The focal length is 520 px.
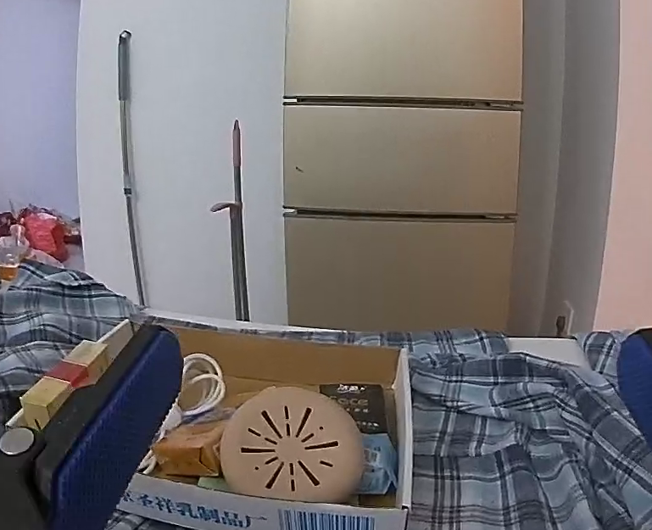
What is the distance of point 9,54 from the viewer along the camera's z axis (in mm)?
2654

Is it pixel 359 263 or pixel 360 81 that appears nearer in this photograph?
pixel 360 81

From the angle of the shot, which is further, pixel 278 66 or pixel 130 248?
pixel 130 248

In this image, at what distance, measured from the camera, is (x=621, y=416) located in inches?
11.04

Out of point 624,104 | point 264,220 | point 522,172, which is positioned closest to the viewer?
point 624,104

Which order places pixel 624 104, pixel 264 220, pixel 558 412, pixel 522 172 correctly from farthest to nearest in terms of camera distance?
pixel 264 220
pixel 522 172
pixel 624 104
pixel 558 412

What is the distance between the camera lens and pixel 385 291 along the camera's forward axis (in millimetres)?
1168

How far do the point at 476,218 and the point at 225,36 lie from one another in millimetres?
1014

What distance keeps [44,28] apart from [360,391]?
355.5cm

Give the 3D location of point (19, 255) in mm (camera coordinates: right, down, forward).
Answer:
(-1597, 16, 2374)

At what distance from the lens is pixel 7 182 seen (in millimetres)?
2836

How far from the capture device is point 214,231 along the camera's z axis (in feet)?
5.720

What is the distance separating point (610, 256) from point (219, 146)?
48.06 inches

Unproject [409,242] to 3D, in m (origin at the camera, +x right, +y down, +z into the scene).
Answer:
(0.180, -0.049, 1.125)

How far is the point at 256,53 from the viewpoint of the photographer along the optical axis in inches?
60.69

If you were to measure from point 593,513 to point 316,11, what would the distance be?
1.040 meters

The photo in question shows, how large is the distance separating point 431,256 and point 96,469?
1.084 meters

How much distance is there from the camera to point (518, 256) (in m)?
1.619

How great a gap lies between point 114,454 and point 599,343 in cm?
46.7

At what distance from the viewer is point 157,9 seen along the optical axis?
1.545m

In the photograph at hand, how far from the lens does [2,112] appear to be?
2.714 metres

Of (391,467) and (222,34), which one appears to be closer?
(391,467)

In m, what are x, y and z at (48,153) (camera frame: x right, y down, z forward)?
(-1.911, -0.675, 3.138)
